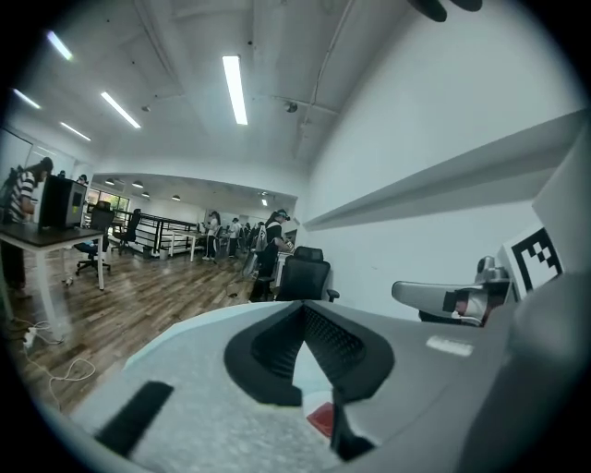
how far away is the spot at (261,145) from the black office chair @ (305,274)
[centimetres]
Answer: Approx. 319.9 cm.
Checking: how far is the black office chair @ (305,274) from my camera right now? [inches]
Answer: Approx. 59.5 in.
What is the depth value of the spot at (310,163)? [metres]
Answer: Approx. 3.349 m.
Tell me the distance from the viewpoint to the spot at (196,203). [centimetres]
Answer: Approx. 412.4 cm.
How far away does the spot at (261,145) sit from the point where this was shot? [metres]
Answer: Approx. 3.031 m.
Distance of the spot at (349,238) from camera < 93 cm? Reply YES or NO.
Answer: NO.
